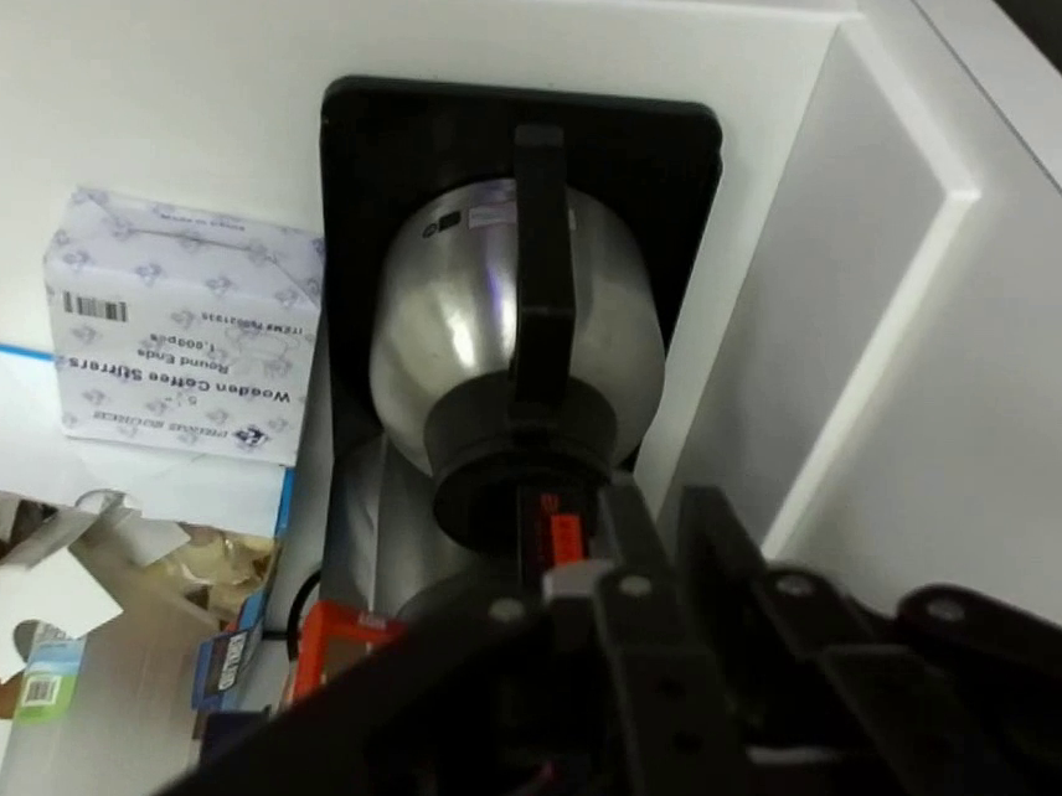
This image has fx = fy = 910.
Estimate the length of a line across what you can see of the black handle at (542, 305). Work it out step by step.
Actual span ≈ 14.4 cm
Edges: (540, 422), (547, 125)
Span in the image = √((547 - 540)² + (422 - 125)²) = 297 px
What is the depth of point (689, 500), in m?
0.166
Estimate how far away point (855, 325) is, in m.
0.445
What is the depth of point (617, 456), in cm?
51.0
